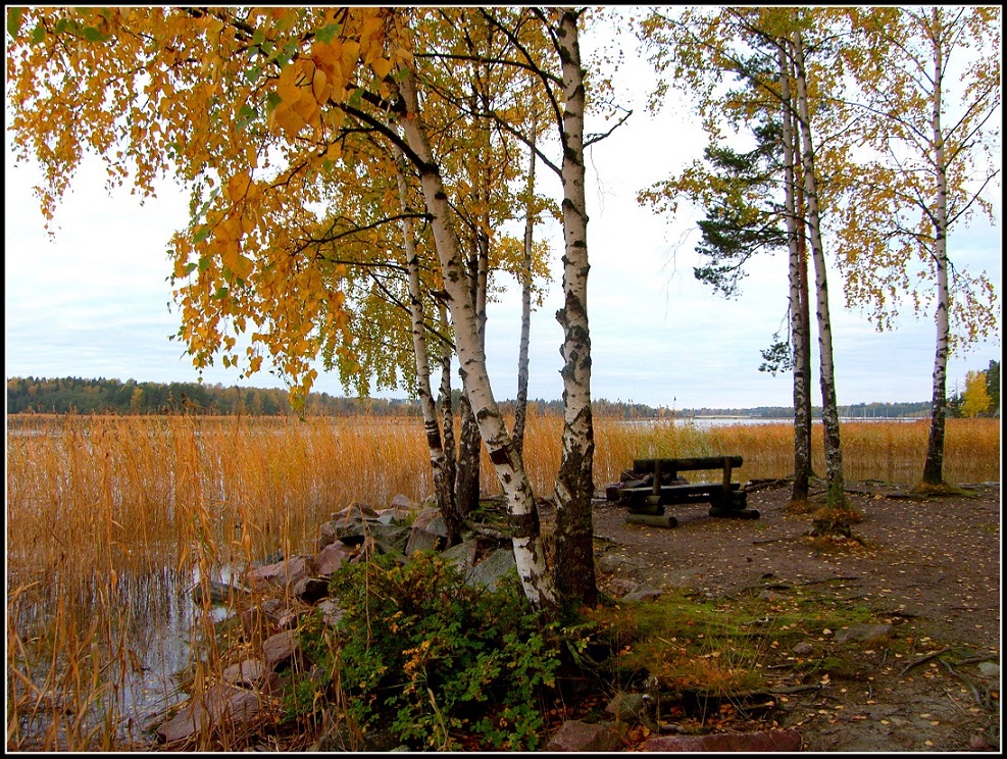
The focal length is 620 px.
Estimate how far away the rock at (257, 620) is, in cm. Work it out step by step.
Edges: (241, 621), (277, 621)
True size ≈ 23.9 cm
Size in the image = 277 − 241 = 36 px
Depth = focal length × true size ÷ size in the image = 620 × 23.9 ÷ 36 = 411.6 cm
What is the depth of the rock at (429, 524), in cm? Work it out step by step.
Edges: (411, 526), (446, 527)
True size ≈ 33.1 cm
Size in the image = √((446 − 411)² + (527 − 526)²) = 35 px
Depth = focal length × true size ÷ size in the image = 620 × 33.1 ÷ 35 = 586.3 cm
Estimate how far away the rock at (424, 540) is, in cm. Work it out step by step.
Edges: (408, 538), (442, 538)
True size ≈ 31.3 cm
Size in the image = 442 − 408 = 34 px
Depth = focal length × true size ÷ size in the image = 620 × 31.3 ÷ 34 = 570.8 cm
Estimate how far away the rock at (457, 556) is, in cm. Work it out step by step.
Edges: (440, 556), (476, 556)
True size ≈ 28.9 cm
Size in the image = 476 − 440 = 36 px
Depth = focal length × true size ÷ size in the image = 620 × 28.9 ÷ 36 = 497.7 cm
